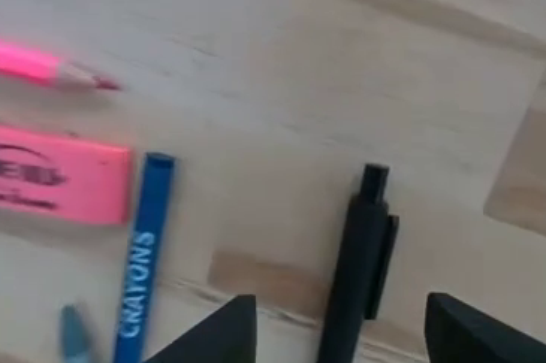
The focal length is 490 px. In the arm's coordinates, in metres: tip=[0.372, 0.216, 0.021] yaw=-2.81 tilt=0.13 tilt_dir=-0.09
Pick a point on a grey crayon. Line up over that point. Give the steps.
Grey crayon: at (75, 348)
Spot straight below the gripper: (349, 280)
Error right in the image ≈ -0.077 m
Error up in the image ≈ -0.025 m
Image right, in the arm's axes = (cos(yaw), sin(yaw)) = (cos(-2.81), sin(-2.81)) = (-0.946, -0.326)
Image up, in the arm's axes = (-sin(yaw), cos(yaw)) = (0.326, -0.946)
Move = error right × image right + error up × image up = -0.077 × (-0.946, -0.326) + (-0.025) × (0.326, -0.946) = (0.065, 0.049) m
Goal = tip + move = (0.372, 0.216) + (0.065, 0.049) = (0.437, 0.265) m
Length of the move = √(0.065² + 0.049²) = 0.081 m
Lined up already (within 0.02 m)? 0.081 ≥ 0.02, so no
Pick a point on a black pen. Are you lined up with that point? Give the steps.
Black pen: at (344, 312)
Spot straight below the gripper: (349, 280)
Error right in the image ≈ -0.001 m
Error up in the image ≈ -0.009 m
Image right, in the arm's axes = (cos(yaw), sin(yaw)) = (cos(-2.81), sin(-2.81)) = (-0.946, -0.326)
Image up, in the arm's axes = (-sin(yaw), cos(yaw)) = (0.326, -0.946)
Move = error right × image right + error up × image up = -0.001 × (-0.946, -0.326) + (-0.009) × (0.326, -0.946) = (-0.002, 0.009) m
Goal = tip + move = (0.372, 0.216) + (-0.002, 0.009) = (0.370, 0.225) m
Length of the move = √((-0.002)² + 0.009²) = 0.009 m
Lined up (within 0.02 m)? 0.009 < 0.02, so yes
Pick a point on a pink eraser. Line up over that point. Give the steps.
Pink eraser: at (30, 163)
Spot straight below the gripper: (349, 280)
Error right in the image ≈ -0.083 m
Error up in the image ≈ 0.029 m
Image right, in the arm's axes = (cos(yaw), sin(yaw)) = (cos(-2.81), sin(-2.81)) = (-0.946, -0.326)
Image up, in the arm's axes = (-sin(yaw), cos(yaw)) = (0.326, -0.946)
Move = error right × image right + error up × image up = -0.083 × (-0.946, -0.326) + 0.029 × (0.326, -0.946) = (0.088, 0.000) m
Goal = tip + move = (0.372, 0.216) + (0.088, 0.000) = (0.460, 0.216) m
Length of the move = √(0.088² + 0.000²) = 0.088 m
Lined up already (within 0.02 m)? 0.088 ≥ 0.02, so no
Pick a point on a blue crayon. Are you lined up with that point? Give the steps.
Blue crayon: at (139, 266)
Spot straight below the gripper: (349, 280)
Error right in the image ≈ -0.055 m
Error up in the image ≈ 0.002 m
Image right, in the arm's axes = (cos(yaw), sin(yaw)) = (cos(-2.81), sin(-2.81)) = (-0.946, -0.326)
Image up, in the arm's axes = (-sin(yaw), cos(yaw)) = (0.326, -0.946)
Move = error right × image right + error up × image up = -0.055 × (-0.946, -0.326) + 0.002 × (0.326, -0.946) = (0.053, 0.016) m
Goal = tip + move = (0.372, 0.216) + (0.053, 0.016) = (0.425, 0.232) m
Length of the move = √(0.053² + 0.016²) = 0.055 m
Lined up (within 0.02 m)? 0.055 ≥ 0.02, so no
